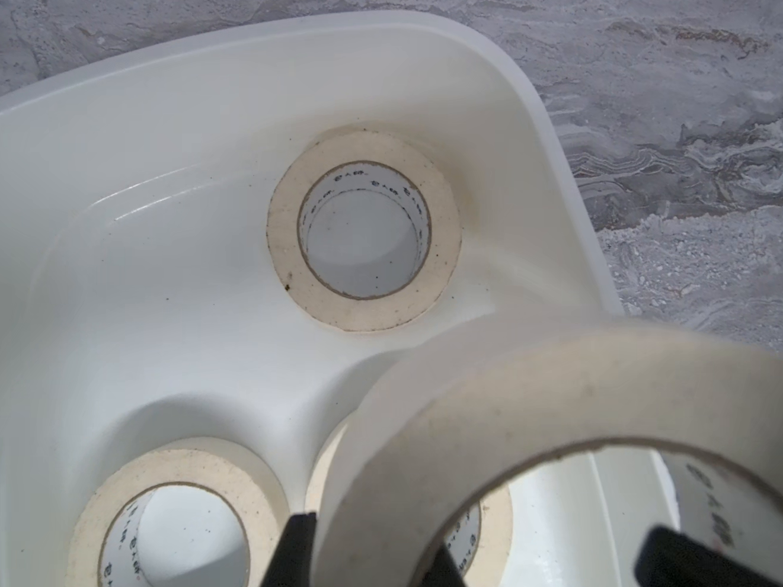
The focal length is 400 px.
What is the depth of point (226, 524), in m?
0.250
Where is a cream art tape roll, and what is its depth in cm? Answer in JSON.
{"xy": [366, 234], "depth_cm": 27.6}
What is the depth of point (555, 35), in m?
0.297
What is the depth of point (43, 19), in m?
0.293
